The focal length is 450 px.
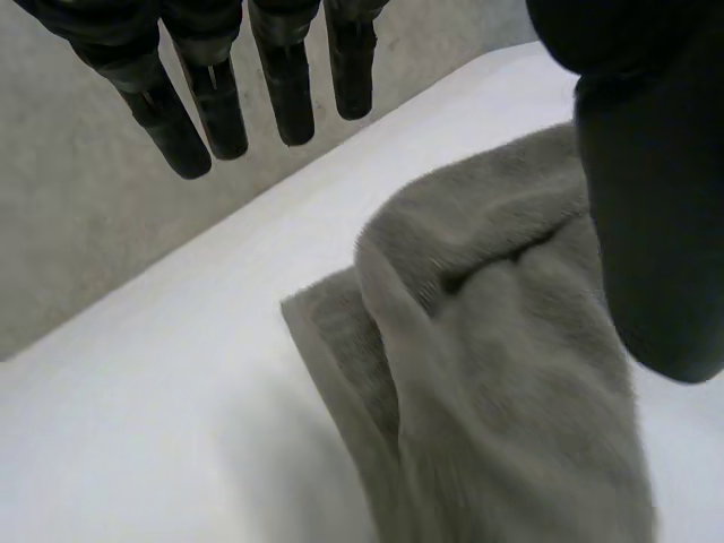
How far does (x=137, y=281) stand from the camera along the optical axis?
26.38 inches

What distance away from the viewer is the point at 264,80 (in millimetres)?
734

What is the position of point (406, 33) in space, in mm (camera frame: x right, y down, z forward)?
(86, -478, 872)

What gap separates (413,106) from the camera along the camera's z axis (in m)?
0.852

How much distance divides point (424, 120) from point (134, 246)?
0.510 m

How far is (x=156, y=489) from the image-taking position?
0.290 metres

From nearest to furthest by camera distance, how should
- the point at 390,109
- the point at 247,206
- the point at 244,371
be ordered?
1. the point at 244,371
2. the point at 247,206
3. the point at 390,109

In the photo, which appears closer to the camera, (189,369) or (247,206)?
(189,369)

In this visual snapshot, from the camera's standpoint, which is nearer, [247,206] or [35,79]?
[35,79]

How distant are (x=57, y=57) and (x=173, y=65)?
5.70 inches

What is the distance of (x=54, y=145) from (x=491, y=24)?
89.4 cm

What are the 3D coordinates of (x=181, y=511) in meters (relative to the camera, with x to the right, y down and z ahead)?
(-0.110, 0.144, 0.268)

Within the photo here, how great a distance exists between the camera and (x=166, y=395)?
1.230 ft

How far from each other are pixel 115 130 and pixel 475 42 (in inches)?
29.80

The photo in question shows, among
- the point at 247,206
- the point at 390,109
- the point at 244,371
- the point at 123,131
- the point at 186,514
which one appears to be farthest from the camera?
the point at 390,109

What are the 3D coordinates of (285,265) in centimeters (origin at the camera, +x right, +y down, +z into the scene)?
(-8.7, -1.1, 49.9)

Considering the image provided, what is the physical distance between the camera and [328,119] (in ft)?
2.696

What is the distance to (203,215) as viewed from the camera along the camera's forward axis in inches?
28.86

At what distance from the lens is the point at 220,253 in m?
0.617

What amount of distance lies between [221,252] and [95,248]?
20.2 centimetres

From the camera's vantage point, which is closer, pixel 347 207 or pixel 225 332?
pixel 225 332

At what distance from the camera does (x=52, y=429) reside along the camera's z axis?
40.4cm

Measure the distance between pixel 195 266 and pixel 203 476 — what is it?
1.254 ft
